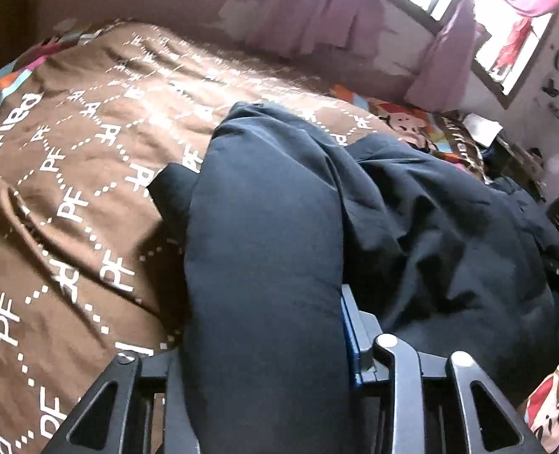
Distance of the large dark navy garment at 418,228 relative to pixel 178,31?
Around 98.3 centimetres, point to point.

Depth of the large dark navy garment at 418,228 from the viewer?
About 14.3 centimetres from the camera.

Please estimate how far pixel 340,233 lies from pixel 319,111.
Close to 33.7 centimetres.

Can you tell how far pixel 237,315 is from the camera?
Pixel 237,315 sits about 8.1 centimetres away.

